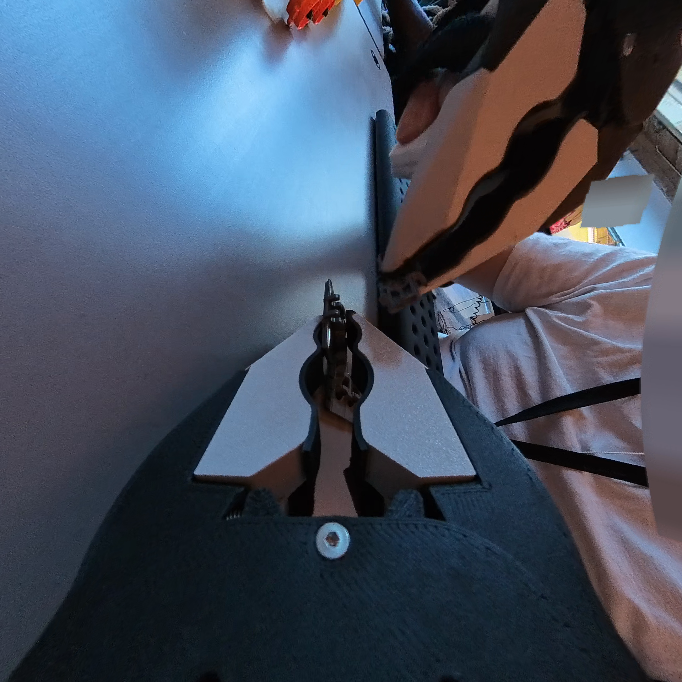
Estimate the distance from the camera to point (x=119, y=435). Answer: 0.086 metres
Let me know the depth of point (x=524, y=439). Answer: 0.289 metres
Not the pixel distance, the real one: how far is point (x=524, y=439) from point (x=119, y=435)? Answer: 0.332 metres
From the camera, how far is point (x=362, y=208)? Answer: 0.291 metres
Depth reading at point (x=633, y=34)? Answer: 0.101 metres
how far behind point (x=264, y=238), depth-wise, is point (x=530, y=245)? Answer: 0.216 metres
How much is the distance from point (x=349, y=491) to point (x=264, y=238)? Answer: 0.149 metres
How far back from the lens is point (x=349, y=491)? Answer: 0.159 metres
